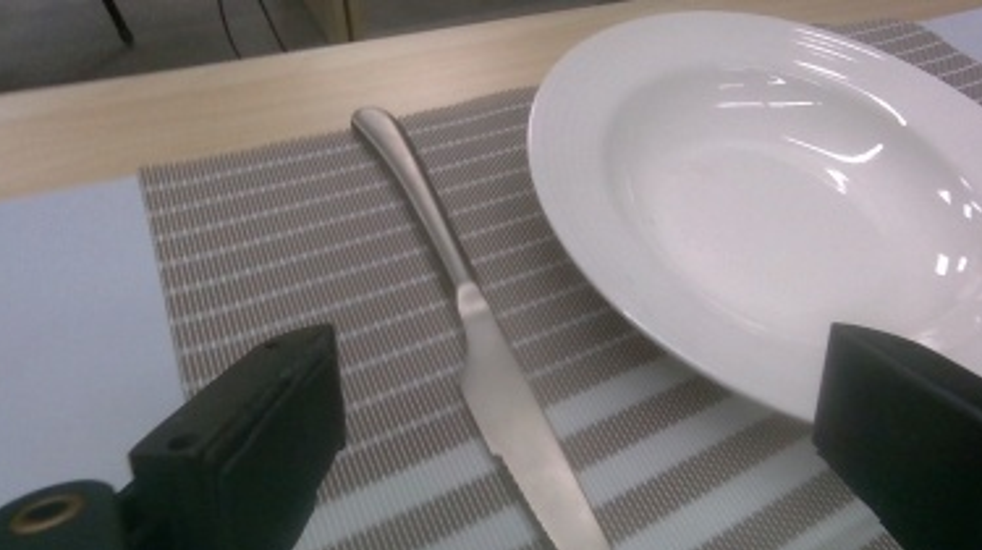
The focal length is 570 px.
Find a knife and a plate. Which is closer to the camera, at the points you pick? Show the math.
Knife: at (493, 381), depth ≈ 18.3 cm
Plate: at (779, 197), depth ≈ 24.3 cm
Compare the depths: 18.3 < 24.3
Answer: knife
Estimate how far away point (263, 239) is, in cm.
20.5
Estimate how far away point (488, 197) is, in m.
0.231
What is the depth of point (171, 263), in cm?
19.5
